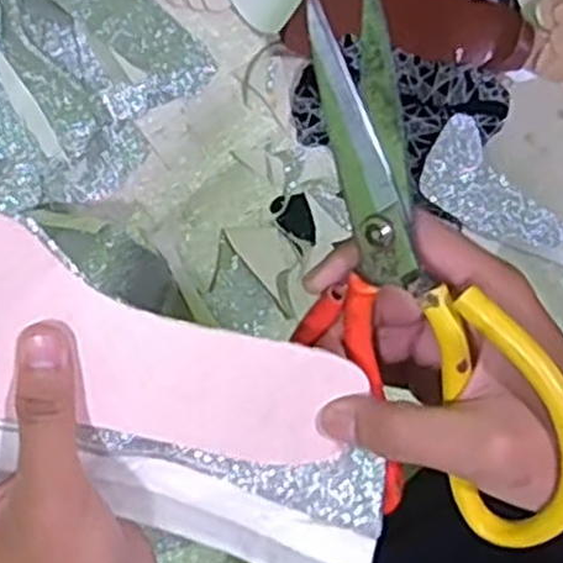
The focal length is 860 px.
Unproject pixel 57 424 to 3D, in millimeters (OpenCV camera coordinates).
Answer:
(-77, 49, 292)

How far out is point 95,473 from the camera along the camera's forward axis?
1.090ft

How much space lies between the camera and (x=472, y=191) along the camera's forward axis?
0.729m

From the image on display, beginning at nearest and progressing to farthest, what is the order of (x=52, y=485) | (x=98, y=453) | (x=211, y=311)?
(x=52, y=485) < (x=98, y=453) < (x=211, y=311)

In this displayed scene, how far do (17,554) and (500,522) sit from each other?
0.177 metres

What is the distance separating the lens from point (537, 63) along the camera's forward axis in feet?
2.484

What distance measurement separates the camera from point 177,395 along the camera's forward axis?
1.049 feet

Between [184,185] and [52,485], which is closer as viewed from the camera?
[52,485]

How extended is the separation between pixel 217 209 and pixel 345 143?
0.416m

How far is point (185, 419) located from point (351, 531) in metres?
0.082

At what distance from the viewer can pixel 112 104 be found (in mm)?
711

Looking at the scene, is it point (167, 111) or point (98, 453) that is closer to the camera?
point (98, 453)

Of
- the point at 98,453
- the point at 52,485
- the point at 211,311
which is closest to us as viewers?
the point at 52,485

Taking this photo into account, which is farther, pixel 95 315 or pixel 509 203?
pixel 509 203

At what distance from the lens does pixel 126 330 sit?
30.6 centimetres

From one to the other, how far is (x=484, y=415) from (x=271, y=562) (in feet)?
0.343

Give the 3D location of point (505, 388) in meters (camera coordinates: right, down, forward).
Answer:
(0.080, 0.038, 0.314)

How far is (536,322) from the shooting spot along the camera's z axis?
32.3cm

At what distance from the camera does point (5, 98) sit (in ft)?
2.274

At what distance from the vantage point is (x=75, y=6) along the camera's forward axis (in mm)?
719

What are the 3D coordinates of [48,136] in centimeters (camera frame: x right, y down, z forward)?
(-18.9, -11.7, 68.8)

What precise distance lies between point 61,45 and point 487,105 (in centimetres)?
35.8

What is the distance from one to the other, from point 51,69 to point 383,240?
47.9 centimetres
